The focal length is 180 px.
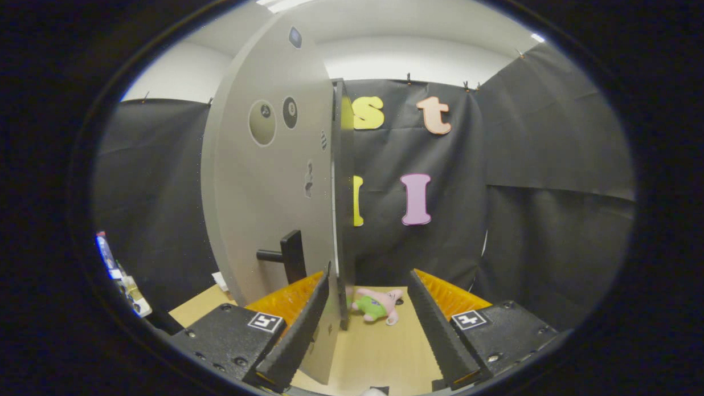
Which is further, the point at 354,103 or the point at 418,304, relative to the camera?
the point at 354,103

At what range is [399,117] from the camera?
78.4cm

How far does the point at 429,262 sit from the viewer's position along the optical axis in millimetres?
801

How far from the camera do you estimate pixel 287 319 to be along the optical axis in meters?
0.076

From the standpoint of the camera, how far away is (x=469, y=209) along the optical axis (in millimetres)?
764

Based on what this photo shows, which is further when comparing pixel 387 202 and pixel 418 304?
pixel 387 202

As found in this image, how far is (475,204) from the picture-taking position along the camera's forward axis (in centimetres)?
75.7

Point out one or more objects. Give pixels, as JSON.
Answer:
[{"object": "black handle", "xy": [288, 256]}, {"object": "wooden floor board", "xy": [379, 353]}, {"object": "grey shoe cabinet door", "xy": [271, 182]}]

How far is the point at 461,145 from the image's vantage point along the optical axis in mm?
755

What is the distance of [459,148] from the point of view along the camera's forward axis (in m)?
0.757

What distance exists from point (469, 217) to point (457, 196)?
0.144 m

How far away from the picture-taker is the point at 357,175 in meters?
0.822

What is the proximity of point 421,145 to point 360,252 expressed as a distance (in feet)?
2.120

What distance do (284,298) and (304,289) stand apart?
0.071ft

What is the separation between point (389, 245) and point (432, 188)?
1.190 ft

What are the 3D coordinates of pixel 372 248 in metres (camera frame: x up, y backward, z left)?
(-0.270, -0.831, -0.093)

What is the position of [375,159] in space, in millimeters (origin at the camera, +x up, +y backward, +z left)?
(201, -808, -105)
